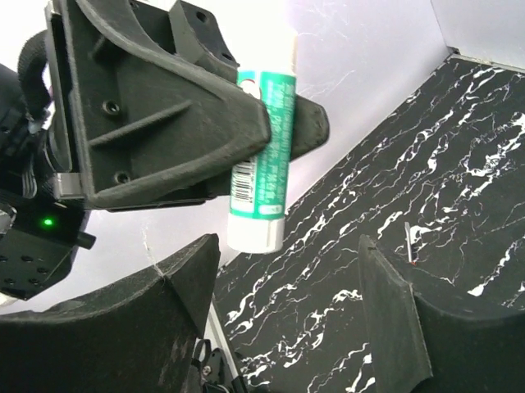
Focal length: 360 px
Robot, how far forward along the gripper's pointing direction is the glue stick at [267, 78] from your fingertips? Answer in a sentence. Only counting the approach direction, the glue stick at [267, 78] is forward of the fingertip plane by 1.9 cm.
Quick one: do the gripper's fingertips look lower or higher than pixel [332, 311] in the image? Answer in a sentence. The gripper's fingertips are higher in the image.
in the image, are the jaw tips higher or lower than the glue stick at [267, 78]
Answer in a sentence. In the image, the jaw tips appear lower than the glue stick at [267, 78].
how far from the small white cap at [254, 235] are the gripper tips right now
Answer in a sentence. Measured at the fingertips, my distance to the small white cap at [254, 235] is 3.6 cm.
